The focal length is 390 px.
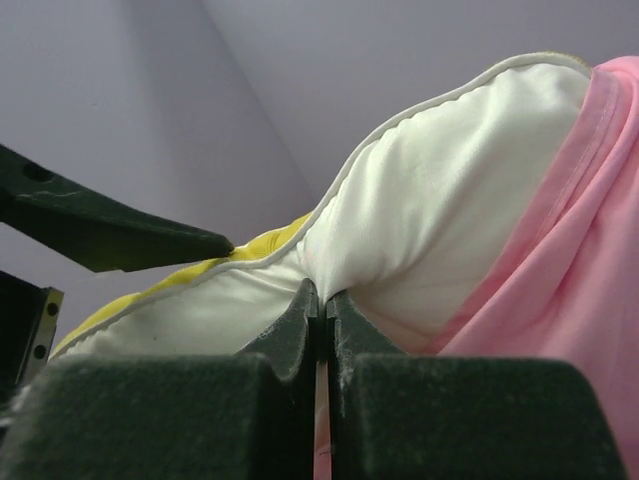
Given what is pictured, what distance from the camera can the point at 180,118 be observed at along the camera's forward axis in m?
0.719

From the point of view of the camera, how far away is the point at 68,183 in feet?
0.506

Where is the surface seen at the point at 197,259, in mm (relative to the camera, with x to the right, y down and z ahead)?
(-61, 7, 186)

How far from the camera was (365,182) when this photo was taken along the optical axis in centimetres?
14.0

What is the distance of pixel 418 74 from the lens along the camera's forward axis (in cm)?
56.5

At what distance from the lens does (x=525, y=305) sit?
12.2 centimetres

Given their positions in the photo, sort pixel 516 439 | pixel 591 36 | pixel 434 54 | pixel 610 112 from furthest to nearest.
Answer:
pixel 434 54
pixel 591 36
pixel 610 112
pixel 516 439

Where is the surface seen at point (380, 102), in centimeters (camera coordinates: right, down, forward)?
(8.9, -23.2, 63.6)

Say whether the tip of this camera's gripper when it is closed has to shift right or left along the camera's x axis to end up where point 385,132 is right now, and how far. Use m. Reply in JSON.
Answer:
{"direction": "right", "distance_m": 0.024}

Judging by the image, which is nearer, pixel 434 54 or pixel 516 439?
pixel 516 439

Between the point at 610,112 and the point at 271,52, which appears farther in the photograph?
the point at 271,52

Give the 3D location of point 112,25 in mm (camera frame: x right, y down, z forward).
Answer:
(-366, -375, 662)

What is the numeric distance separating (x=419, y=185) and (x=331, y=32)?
1.905ft

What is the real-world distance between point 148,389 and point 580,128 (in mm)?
139

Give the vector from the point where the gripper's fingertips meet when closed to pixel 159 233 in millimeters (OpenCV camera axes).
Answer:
(-70, -21, 17)

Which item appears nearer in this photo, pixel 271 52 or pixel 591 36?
pixel 591 36

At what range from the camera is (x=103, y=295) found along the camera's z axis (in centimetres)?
62.2

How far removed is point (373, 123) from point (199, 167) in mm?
332

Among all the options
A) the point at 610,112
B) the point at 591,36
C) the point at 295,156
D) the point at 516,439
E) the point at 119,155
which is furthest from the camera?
the point at 295,156

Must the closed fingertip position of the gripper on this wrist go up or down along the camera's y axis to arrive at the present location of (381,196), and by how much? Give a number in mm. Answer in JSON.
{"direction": "up", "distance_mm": 32}

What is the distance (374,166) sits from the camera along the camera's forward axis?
140 mm

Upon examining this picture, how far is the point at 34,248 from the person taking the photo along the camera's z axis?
57.4cm

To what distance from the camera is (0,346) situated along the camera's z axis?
0.543ft

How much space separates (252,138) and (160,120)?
0.180 meters

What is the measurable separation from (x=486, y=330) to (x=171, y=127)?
2.341 feet

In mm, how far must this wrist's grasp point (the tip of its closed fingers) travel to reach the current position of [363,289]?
23

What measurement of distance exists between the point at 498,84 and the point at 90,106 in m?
0.690
